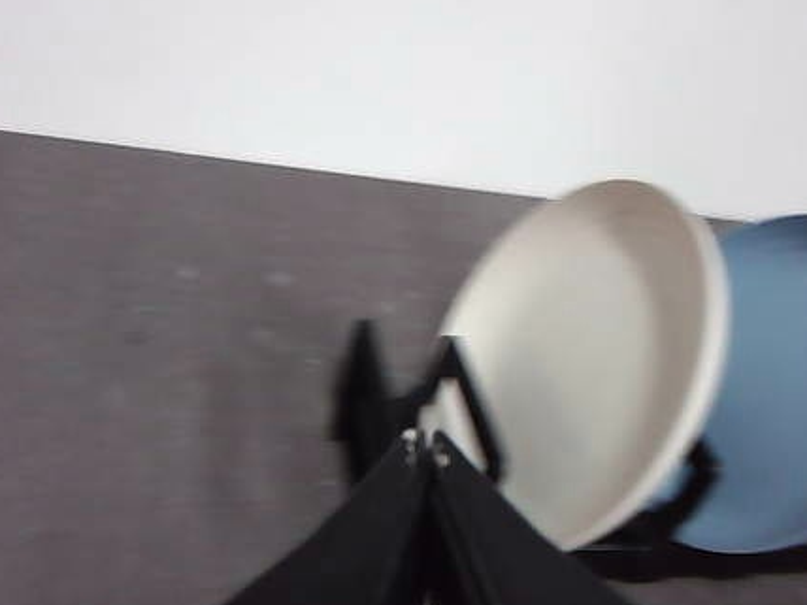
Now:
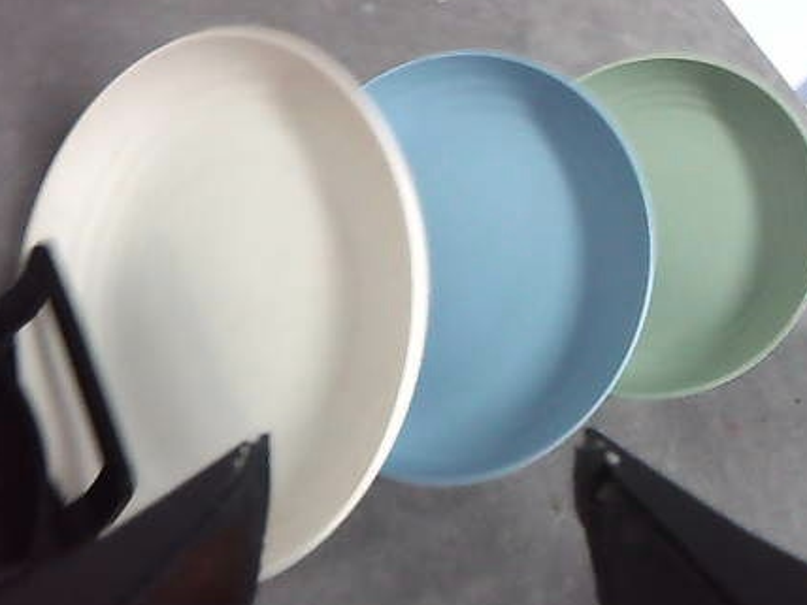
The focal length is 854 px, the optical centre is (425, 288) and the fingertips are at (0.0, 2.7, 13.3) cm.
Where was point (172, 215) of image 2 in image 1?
[542, 323]
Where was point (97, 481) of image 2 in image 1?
[488, 469]
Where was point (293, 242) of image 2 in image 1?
[631, 320]
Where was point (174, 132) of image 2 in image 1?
[547, 266]
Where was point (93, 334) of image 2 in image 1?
[486, 389]
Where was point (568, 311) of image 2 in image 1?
out of view
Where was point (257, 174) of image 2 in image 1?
[605, 281]
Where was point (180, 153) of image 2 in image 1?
[550, 279]
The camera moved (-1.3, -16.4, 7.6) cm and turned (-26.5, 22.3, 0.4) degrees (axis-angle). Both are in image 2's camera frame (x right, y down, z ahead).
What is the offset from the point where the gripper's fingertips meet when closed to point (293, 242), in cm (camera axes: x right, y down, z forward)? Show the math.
Same point in image 1: (631, 320)
Lens distortion: small
With the camera's turn undone = (631, 320) rotated by (26.5, -22.3, -0.4) degrees = (290, -101)
Disparity in y = -101 − 242 = -343 px
Pixels from centre = -101 − 288 = -389 px
Depth = (focal length × move down − pixels from centre × move ahead) ÷ disparity = (854 × (-16.4) − (-389) × 7.6) ÷ (-343) = (-14005.6 − (-2956.4)) ÷ (-343) = -11049.2 ÷ (-343) = 32.2 cm
Right of the camera = (x − centre x) × depth ÷ focal length = (293 − 425) × 32.2 ÷ 854 = -5.0 cm
Down from the camera = (y − centre y) × depth ÷ focal length = (242 − 288) × 32.2 ÷ 854 = -1.7 cm
From the fingertips = (right, down, depth) − fingertips = (-5.0, -1.7, 32.2) − (0.0, 2.7, 13.3) = (-5.0, -4.4, 18.9) cm
Between the fingers? no
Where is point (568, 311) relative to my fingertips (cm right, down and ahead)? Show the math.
Same point in image 1: out of view, so can't triangulate
Estimated depth ≈ 37.4 cm
Right of the camera = (x − centre x) × depth ÷ focal length = (568 − 425) × 37.4 ÷ 854 = 6.3 cm
Down from the camera = (y − centre y) × depth ÷ focal length = (311 − 288) × 37.4 ÷ 854 = 1.0 cm
From the fingertips = (right, down, depth) − fingertips = (6.3, 1.0, 37.4) − (0.0, 2.7, 13.3) = (6.3, -1.7, 24.1) cm
Between the fingers? no
